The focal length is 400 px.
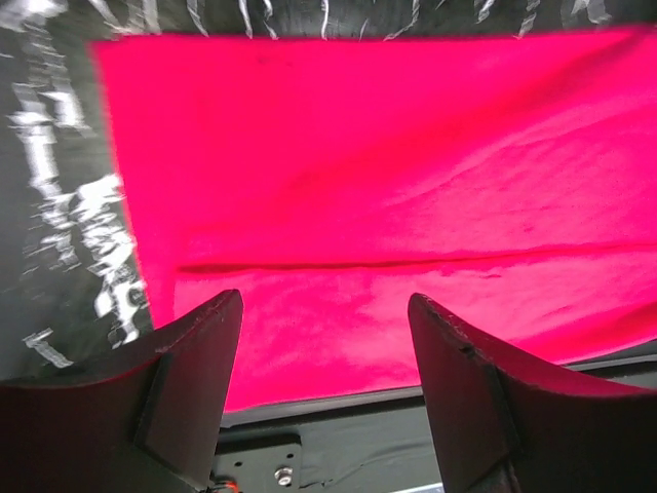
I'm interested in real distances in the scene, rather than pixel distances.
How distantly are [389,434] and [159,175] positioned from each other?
28.1cm

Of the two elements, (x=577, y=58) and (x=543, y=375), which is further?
(x=577, y=58)

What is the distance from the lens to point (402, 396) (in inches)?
13.03

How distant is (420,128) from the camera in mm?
212

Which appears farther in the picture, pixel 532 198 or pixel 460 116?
pixel 532 198

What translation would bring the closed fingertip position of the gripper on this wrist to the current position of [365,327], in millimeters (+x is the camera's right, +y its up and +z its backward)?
(26, -33, -125)

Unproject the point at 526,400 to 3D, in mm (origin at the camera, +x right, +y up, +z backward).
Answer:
(32, -24, -65)

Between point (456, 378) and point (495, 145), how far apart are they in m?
0.17

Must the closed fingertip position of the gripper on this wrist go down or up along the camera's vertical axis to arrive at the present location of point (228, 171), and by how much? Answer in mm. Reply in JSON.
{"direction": "up", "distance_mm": 59}

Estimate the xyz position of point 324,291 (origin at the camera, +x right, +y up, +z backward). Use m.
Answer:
(-0.003, -0.025, -0.250)

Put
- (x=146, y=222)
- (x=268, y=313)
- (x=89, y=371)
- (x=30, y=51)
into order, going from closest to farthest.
(x=89, y=371) < (x=30, y=51) < (x=146, y=222) < (x=268, y=313)

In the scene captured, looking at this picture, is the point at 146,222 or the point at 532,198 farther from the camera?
the point at 532,198

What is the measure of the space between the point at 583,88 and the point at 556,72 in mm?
22

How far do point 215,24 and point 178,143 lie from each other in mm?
55

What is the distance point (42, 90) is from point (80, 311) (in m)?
0.12

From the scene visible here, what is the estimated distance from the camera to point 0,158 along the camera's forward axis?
177 mm

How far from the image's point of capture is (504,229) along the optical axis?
262 millimetres

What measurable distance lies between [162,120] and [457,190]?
165 millimetres

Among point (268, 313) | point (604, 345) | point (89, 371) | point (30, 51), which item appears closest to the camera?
point (89, 371)

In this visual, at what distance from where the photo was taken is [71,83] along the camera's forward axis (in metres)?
0.17

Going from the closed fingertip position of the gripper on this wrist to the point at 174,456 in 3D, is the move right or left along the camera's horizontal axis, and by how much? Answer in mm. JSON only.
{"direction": "left", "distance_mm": 32}

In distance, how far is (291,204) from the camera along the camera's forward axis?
21.7 cm

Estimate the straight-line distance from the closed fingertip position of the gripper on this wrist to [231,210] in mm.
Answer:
89

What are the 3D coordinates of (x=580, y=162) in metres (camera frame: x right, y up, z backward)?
(0.158, 0.055, -0.249)

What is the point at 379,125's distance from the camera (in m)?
0.21

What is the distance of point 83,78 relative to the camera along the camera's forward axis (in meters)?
0.17

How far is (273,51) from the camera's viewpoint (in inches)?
7.07
